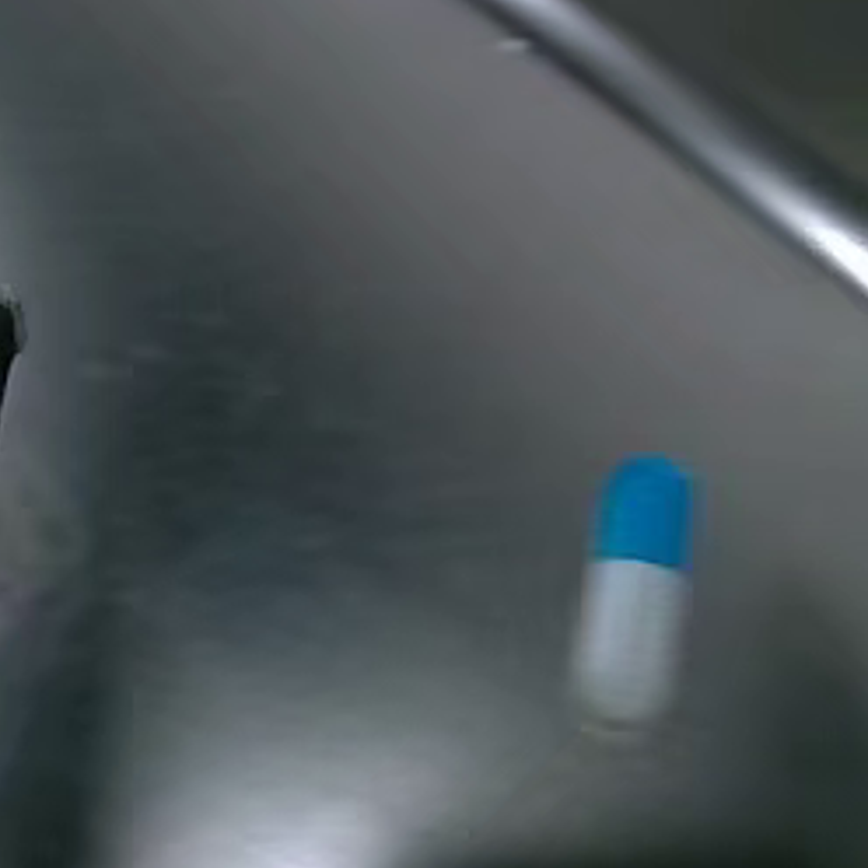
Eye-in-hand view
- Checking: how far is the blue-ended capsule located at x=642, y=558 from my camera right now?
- Close to 4.6 inches.
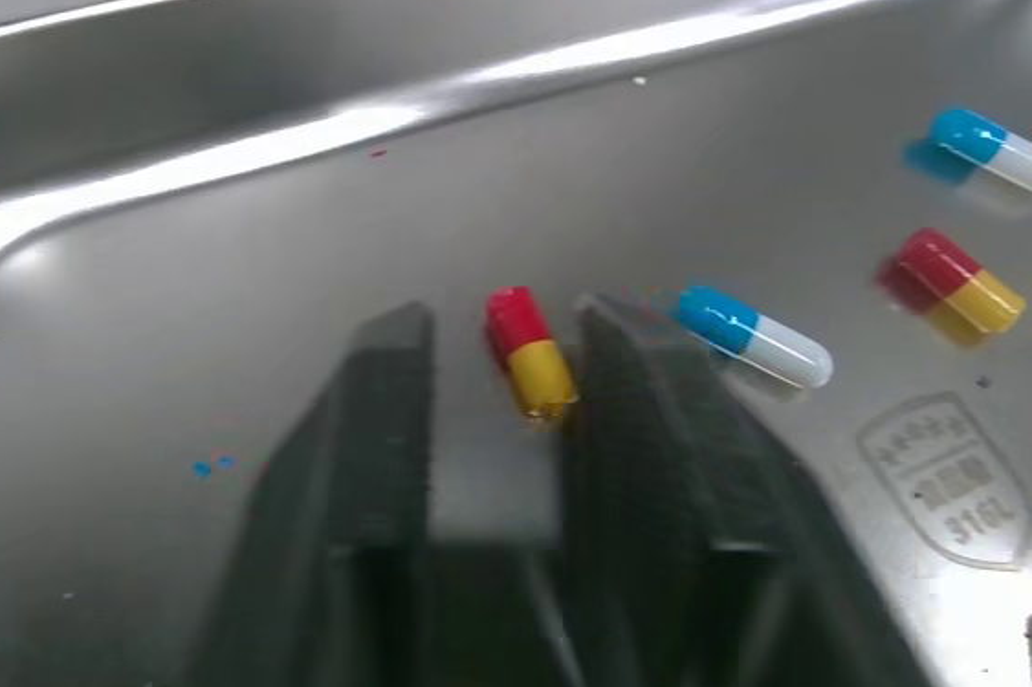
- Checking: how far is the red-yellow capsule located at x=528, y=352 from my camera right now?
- Close to 4.0 inches.
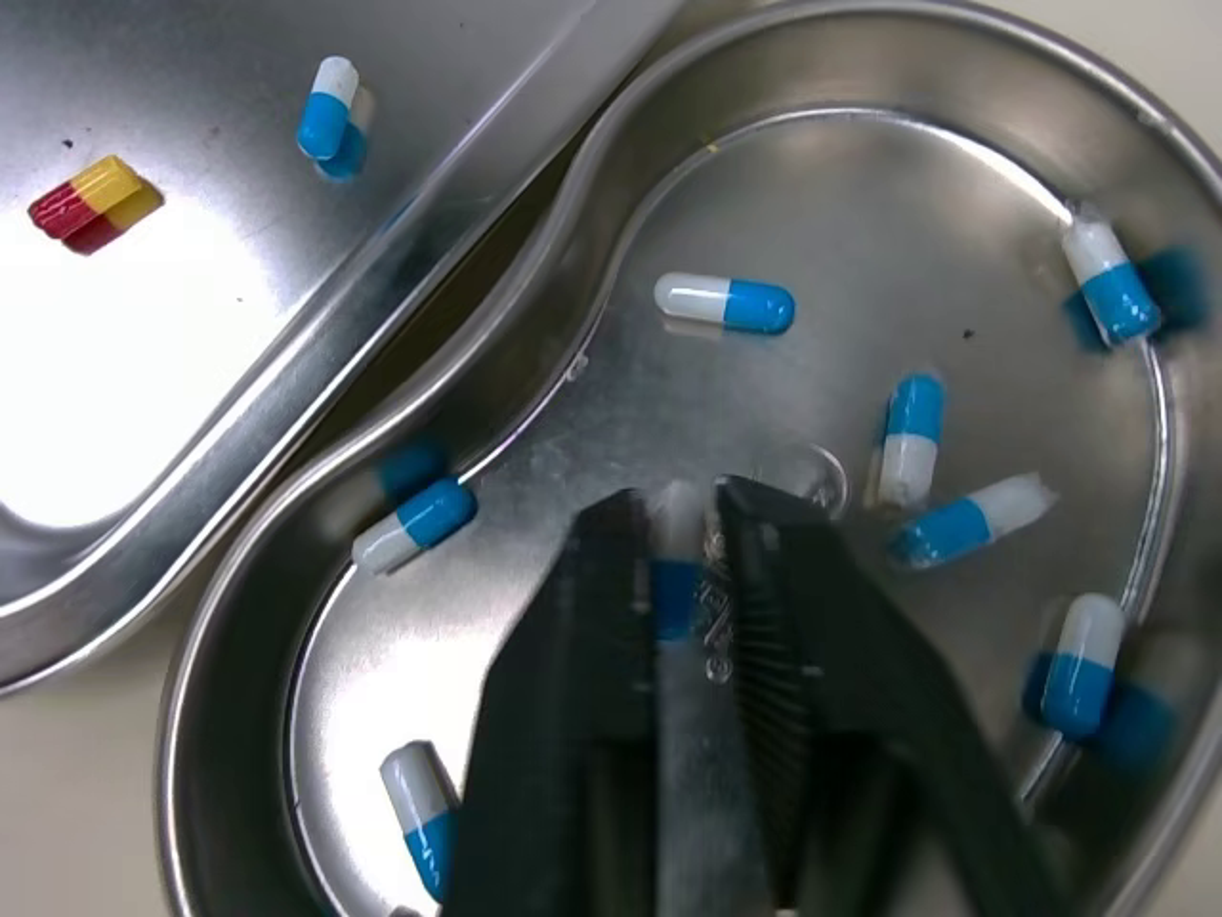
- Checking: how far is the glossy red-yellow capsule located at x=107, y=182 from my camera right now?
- Close to 5.4 inches.
